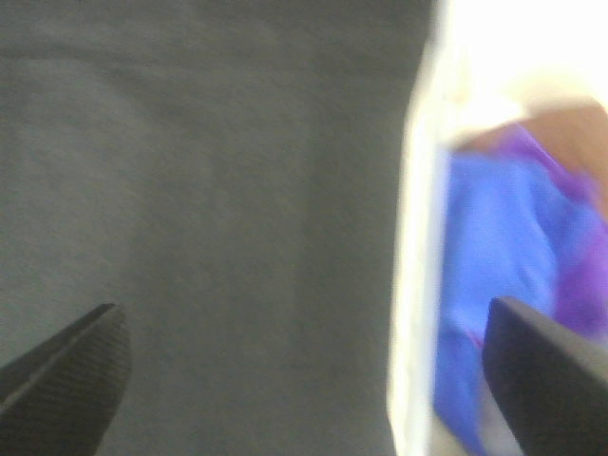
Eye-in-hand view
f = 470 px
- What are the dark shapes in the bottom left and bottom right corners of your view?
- They look like the tips of my own gripper's fingers.
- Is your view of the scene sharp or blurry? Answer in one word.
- Blurry
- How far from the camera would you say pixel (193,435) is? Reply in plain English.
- Roughly 42.8 centimetres.
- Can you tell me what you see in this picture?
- A dark grey, creased surface fills most of the view, with a cream-coloured edge to its right and crumpled bright blue and purple material beyond it, and two dark gripper fingertips at the bottom corners.
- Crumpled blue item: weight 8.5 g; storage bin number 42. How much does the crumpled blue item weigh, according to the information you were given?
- 8.5 g
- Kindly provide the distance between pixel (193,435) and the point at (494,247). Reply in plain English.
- Roughly 30.8 centimetres in a straight line.
